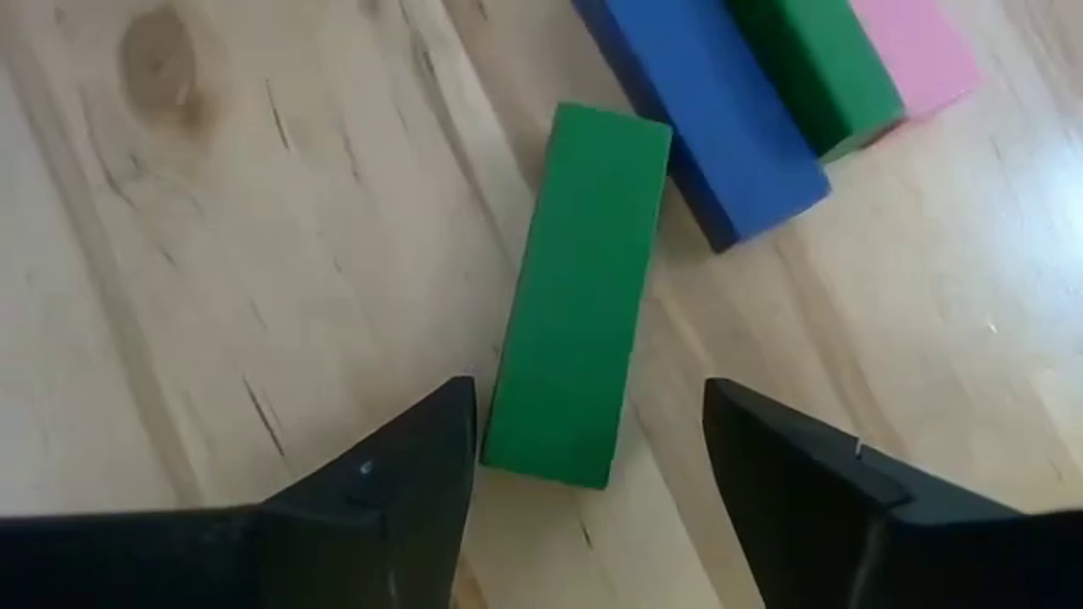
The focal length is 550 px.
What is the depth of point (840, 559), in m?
0.067
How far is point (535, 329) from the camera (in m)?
0.106
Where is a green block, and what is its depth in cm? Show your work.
Pixel: (559, 398)
Endpoints: (543, 477), (618, 114)
Size in the image = sqrt((618 - 543)^2 + (477 - 114)^2) = 371 px
Actual size ≈ 7.3 cm
Distance = focal length * actual size / size in the image = 550 * 7.3 / 371 = 10.8 cm
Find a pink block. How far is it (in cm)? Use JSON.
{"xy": [919, 43], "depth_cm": 11.6}
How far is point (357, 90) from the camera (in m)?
0.125
